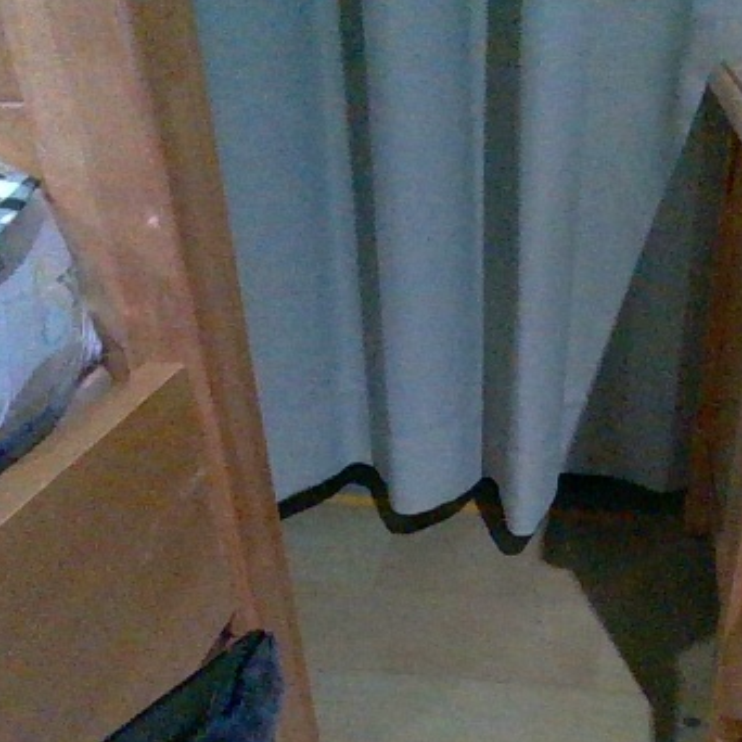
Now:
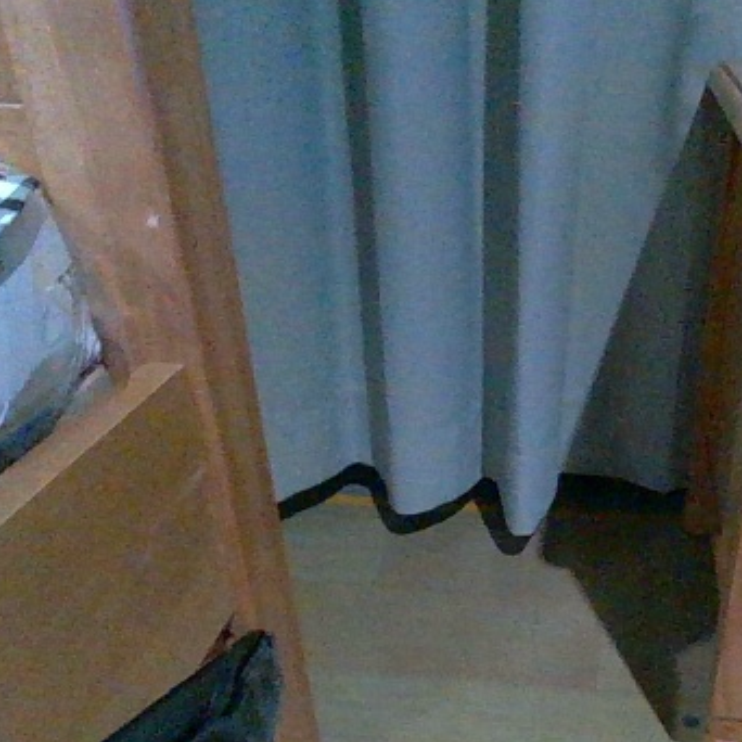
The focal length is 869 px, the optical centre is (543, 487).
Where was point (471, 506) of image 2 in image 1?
[472, 506]
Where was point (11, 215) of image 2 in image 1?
[12, 215]
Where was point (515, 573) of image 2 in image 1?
[515, 573]
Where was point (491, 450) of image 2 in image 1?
[491, 450]
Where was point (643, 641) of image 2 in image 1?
[643, 641]
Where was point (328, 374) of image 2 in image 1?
[328, 373]
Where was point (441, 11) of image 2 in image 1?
[442, 11]
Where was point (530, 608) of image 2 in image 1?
[530, 608]
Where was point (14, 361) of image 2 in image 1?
[14, 360]
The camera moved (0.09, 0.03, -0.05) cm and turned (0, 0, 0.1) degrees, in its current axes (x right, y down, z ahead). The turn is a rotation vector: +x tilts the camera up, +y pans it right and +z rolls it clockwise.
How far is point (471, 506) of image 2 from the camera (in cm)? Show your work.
In image 1: (472, 506)
Lens distortion: small
Corrected for the turn = (472, 506) rotated by (0, 0, -0.1) degrees = (472, 506)
Parallax in x = 472 − 471 = 1 px, too small to triangulate
Depth ≈ 103.9 cm
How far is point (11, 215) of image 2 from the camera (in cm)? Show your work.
In image 1: (12, 215)
Lens distortion: small
Corrected for the turn = (12, 215) rotated by (0, 0, -0.1) degrees = (12, 216)
Parallax in x = 12 − 11 = 1 px, too small to triangulate
Depth ≈ 35.9 cm
